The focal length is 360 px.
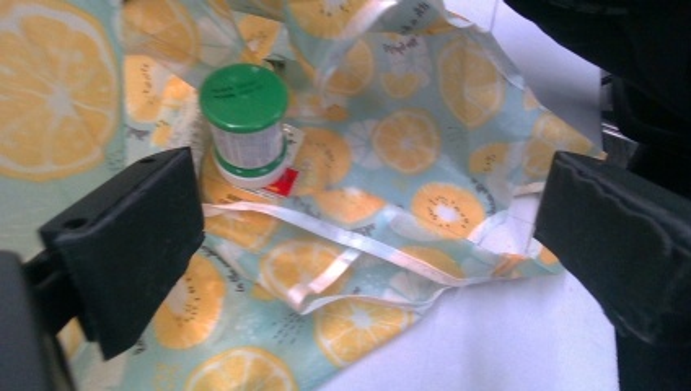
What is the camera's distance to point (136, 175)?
74 mm

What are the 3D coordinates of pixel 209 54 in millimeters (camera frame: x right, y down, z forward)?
(-66, -68, 170)

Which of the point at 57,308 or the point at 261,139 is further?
the point at 261,139

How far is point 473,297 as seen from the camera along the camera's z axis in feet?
0.69

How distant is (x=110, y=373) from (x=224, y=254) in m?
0.07

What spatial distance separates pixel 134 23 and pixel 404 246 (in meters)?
0.17

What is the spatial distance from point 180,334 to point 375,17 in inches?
6.84

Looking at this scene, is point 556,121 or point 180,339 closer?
point 180,339

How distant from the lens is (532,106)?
189 millimetres

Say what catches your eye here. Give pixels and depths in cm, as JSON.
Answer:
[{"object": "cloth", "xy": [408, 139], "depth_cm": 25.0}]

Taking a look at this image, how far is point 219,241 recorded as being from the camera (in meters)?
0.18

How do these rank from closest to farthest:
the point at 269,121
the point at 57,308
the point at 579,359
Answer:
the point at 57,308, the point at 269,121, the point at 579,359

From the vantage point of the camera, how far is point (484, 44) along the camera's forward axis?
0.583 ft

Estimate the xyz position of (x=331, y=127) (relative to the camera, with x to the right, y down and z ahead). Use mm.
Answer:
(-10, -48, 252)

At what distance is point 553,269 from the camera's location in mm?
213

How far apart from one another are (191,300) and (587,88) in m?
0.34

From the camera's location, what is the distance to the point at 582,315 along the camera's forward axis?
8.45 inches

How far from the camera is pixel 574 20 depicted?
0.21 meters
